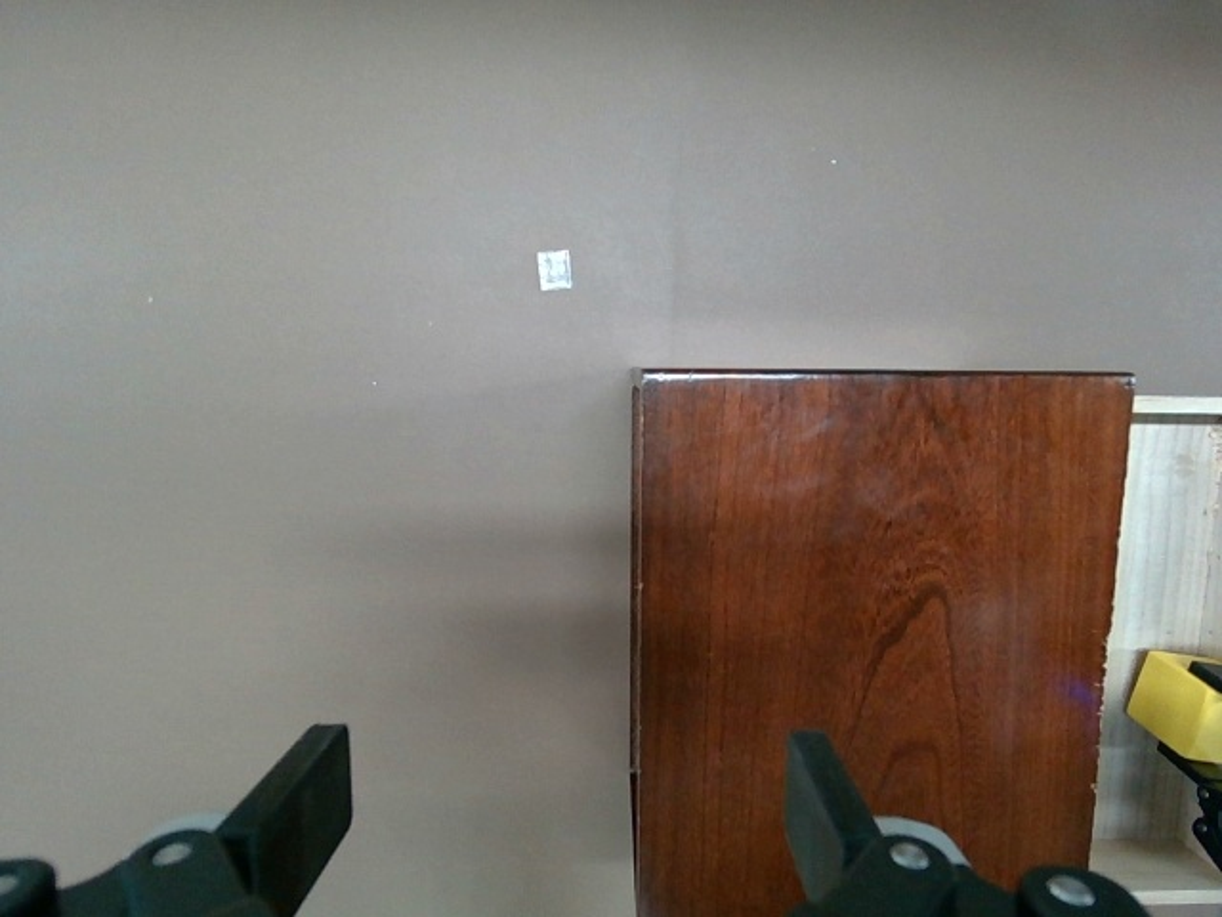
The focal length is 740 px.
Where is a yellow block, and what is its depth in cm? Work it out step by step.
Position in the image: (1173, 702)
Opposite edges: (1172, 749), (1184, 657)
Span in the image = √((1184 - 1172)² + (749 - 657)²) = 93 px
True span ≈ 6.0 cm
Distance = focal length · true span / span in the image = 740 · 6.0 / 93 = 47.7 cm
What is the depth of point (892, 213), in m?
0.566
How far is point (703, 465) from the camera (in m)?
0.378
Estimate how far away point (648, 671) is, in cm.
39.3
